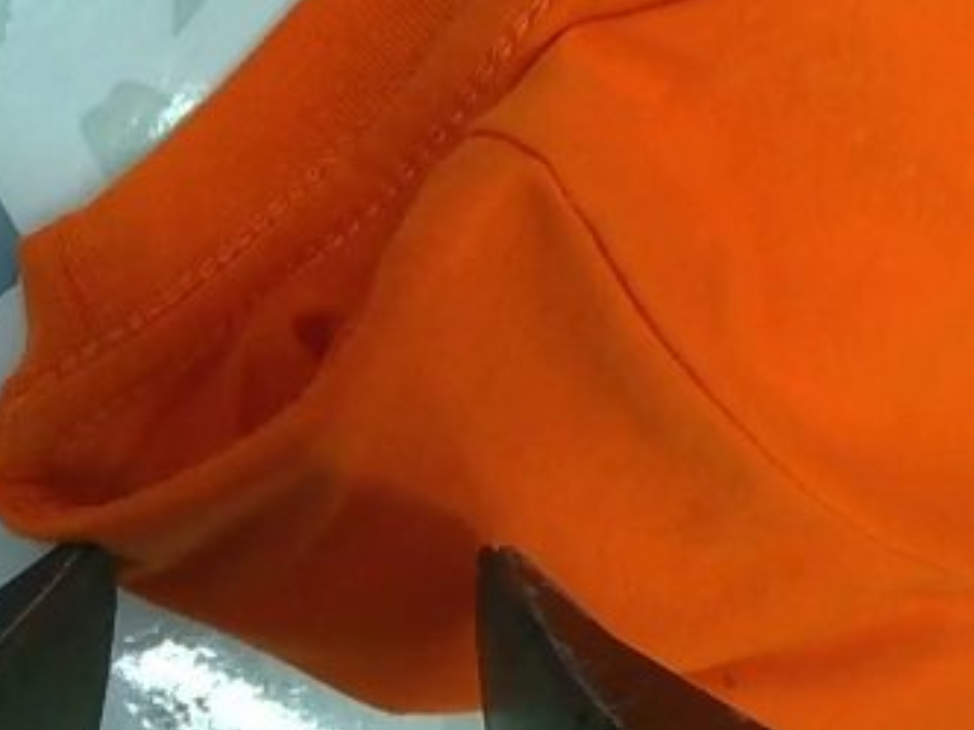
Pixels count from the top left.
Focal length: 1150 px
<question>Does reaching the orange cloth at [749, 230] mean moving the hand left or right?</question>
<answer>right</answer>
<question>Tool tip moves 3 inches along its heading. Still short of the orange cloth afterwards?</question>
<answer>no</answer>
